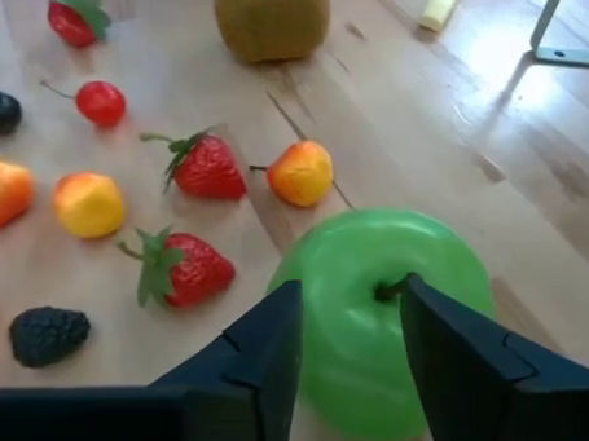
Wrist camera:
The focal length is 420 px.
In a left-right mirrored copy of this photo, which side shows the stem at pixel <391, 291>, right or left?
Left.
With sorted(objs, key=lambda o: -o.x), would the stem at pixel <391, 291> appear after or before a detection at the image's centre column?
Before.
